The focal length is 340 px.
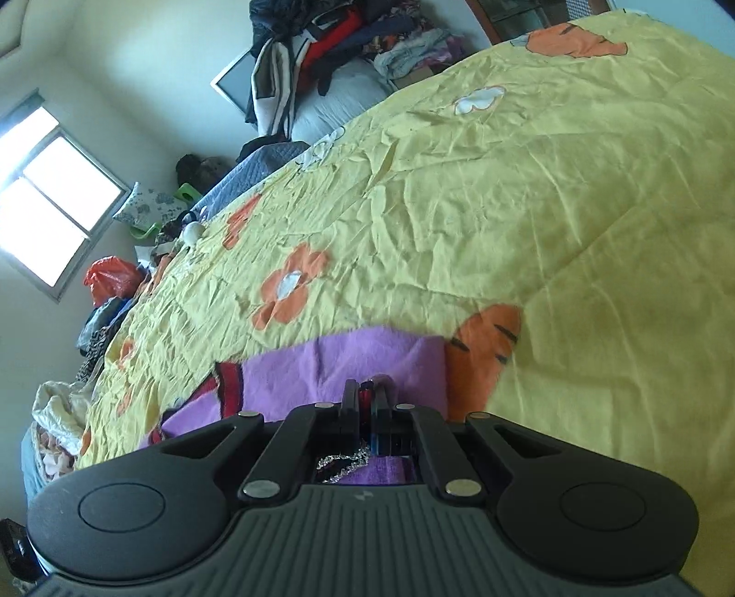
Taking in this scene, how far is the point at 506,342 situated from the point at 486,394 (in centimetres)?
2.7

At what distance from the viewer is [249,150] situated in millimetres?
1872

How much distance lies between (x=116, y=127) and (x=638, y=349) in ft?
11.472

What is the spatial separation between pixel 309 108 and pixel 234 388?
1780 millimetres

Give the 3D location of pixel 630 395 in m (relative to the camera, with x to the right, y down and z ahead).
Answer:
(0.104, 0.034, 0.103)

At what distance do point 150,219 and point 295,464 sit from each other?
8.903 feet

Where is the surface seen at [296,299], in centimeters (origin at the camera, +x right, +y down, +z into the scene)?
(-6.0, -0.8, 29.5)

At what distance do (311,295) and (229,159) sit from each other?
2903 mm

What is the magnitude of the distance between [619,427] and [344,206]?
30.5cm

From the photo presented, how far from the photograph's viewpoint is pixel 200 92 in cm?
210.2

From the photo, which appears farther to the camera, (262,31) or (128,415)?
(262,31)

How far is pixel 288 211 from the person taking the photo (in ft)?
1.429

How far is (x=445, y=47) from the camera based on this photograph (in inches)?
54.64

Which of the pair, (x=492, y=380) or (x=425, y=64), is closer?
(x=492, y=380)

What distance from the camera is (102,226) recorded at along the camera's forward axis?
1.990 metres

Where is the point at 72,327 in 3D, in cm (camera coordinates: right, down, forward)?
(-199.5, 12.4, 170.7)

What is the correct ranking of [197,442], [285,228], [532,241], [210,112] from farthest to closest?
1. [210,112]
2. [285,228]
3. [532,241]
4. [197,442]

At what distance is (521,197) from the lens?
195 millimetres

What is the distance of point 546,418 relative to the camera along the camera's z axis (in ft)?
0.402

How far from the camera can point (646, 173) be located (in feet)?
0.456

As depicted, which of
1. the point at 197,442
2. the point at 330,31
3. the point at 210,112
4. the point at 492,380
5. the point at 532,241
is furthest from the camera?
the point at 210,112

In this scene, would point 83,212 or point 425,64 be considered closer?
point 425,64

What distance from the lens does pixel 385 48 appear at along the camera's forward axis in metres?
1.390
